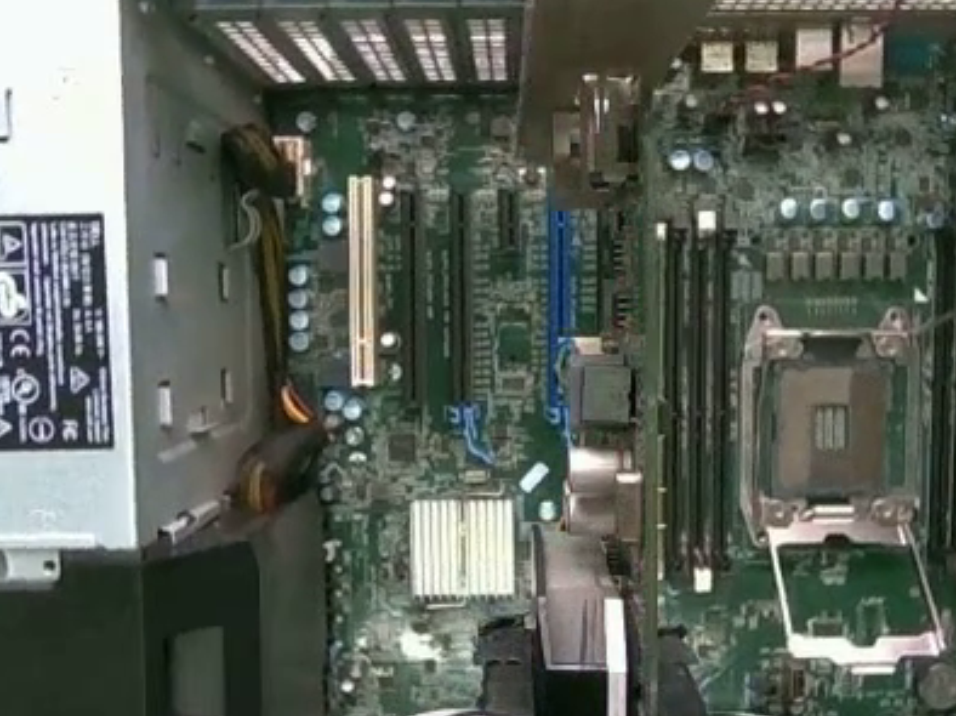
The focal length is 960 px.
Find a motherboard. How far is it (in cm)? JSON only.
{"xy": [782, 331], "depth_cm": 40.3}
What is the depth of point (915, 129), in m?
0.402
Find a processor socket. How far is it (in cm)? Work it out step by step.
Position in the image: (831, 396)
Edges: (829, 331), (829, 537)
Span in the image = 537 - 331 = 206 px
Physical span ≈ 8.7 cm
Depth = focal length * physical span / span in the image = 960 * 8.7 / 206 = 40.5 cm
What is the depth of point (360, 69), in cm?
36.6
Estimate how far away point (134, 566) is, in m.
0.264
